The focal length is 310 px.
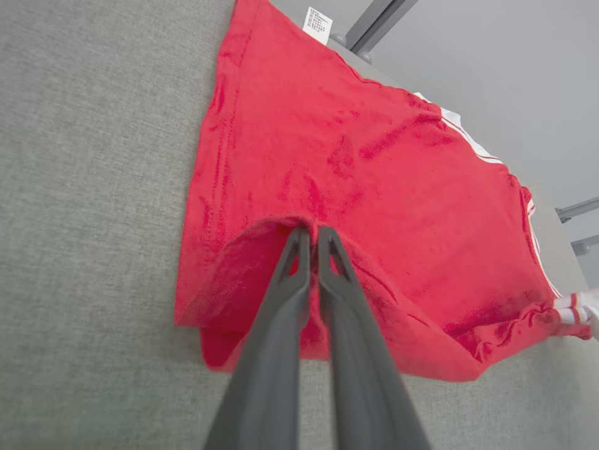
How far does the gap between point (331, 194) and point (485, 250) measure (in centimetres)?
18.6

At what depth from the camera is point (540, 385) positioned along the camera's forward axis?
0.270 m

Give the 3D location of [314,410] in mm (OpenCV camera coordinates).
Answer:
(8, 93, 152)

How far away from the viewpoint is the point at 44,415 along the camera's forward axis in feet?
0.349

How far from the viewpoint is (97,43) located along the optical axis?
164mm

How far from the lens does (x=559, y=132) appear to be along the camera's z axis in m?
0.733

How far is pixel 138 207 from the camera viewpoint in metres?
0.144

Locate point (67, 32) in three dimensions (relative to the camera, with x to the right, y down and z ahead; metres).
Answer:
(-0.120, -0.100, 0.158)

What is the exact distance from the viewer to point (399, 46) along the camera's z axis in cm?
58.9

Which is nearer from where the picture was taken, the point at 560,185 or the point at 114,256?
the point at 114,256

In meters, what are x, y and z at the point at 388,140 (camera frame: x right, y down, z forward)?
(0.079, -0.074, 0.264)

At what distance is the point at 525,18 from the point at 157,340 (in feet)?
2.450

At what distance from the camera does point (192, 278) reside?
14.2 centimetres

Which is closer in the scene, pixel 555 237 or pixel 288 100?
pixel 288 100

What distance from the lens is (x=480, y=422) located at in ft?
0.698

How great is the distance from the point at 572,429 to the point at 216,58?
471 millimetres

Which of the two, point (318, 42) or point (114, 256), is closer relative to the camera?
point (114, 256)

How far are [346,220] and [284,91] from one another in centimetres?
10.6

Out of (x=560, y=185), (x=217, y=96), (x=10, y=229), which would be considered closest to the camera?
(x=10, y=229)

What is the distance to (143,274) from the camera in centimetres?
13.5

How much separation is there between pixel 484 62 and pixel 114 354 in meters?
0.766

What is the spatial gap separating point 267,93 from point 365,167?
0.090 m

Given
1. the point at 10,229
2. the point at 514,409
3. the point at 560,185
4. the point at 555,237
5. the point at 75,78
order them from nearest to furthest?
1. the point at 10,229
2. the point at 75,78
3. the point at 514,409
4. the point at 555,237
5. the point at 560,185
